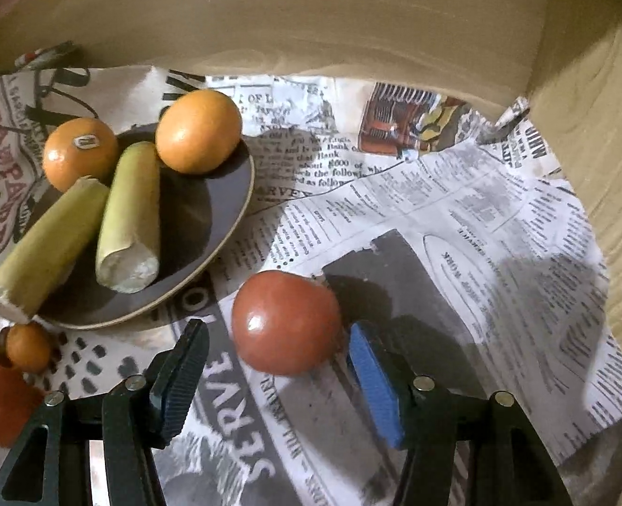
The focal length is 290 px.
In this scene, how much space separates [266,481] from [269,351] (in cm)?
6.0

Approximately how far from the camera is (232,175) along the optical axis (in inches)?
7.21

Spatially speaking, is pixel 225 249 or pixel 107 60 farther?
pixel 107 60

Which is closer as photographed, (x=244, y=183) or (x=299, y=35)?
(x=244, y=183)

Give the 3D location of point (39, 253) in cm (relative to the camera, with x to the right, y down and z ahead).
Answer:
(-14.8, 0.0, 10.7)

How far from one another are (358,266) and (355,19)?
21.2cm

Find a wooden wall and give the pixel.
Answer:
(332,4)

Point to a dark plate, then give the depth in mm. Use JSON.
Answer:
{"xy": [201, 226], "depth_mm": 163}

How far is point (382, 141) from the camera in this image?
23.6 centimetres

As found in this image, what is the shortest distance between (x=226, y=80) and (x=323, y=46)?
10.3 centimetres

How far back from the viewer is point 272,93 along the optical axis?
0.251m

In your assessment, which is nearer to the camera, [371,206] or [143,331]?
[143,331]

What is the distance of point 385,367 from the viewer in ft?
0.282

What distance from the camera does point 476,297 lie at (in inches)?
5.81

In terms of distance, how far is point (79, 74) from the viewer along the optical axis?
6.62 inches

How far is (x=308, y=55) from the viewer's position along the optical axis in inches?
8.93

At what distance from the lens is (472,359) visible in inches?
5.03

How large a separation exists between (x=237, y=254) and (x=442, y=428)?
13.6 centimetres

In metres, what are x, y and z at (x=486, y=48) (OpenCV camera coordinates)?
(0.167, -0.183, 0.178)
